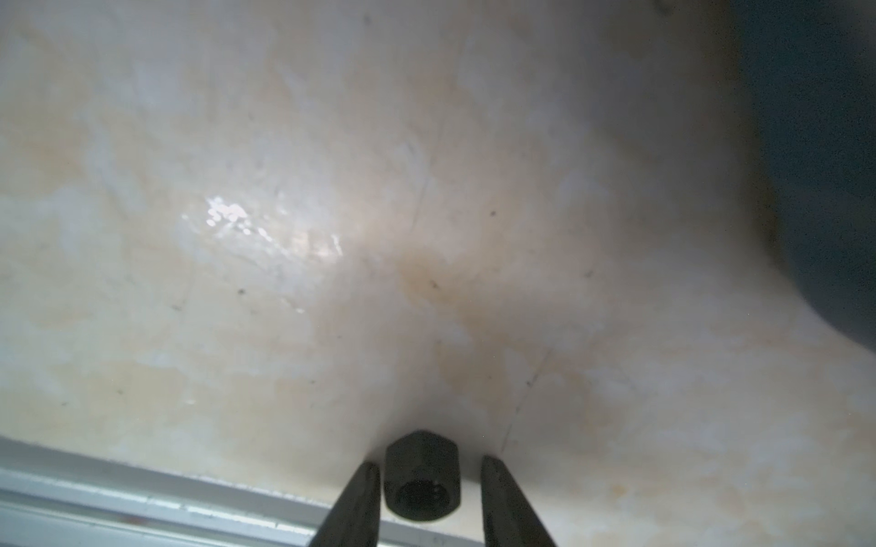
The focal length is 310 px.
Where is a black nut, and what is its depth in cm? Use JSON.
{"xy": [421, 473], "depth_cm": 7.9}
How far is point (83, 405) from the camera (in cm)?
8.1
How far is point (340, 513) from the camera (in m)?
0.070
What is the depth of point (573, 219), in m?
0.063
